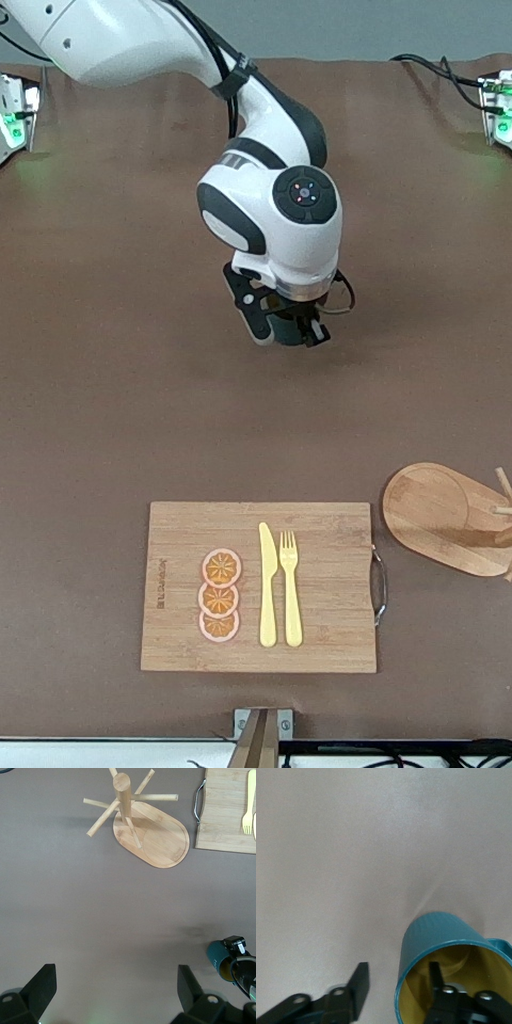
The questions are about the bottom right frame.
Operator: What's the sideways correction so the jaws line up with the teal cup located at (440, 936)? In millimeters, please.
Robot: Taken left-right from the claw, the teal cup located at (440, 936) is located 30 millimeters to the right.
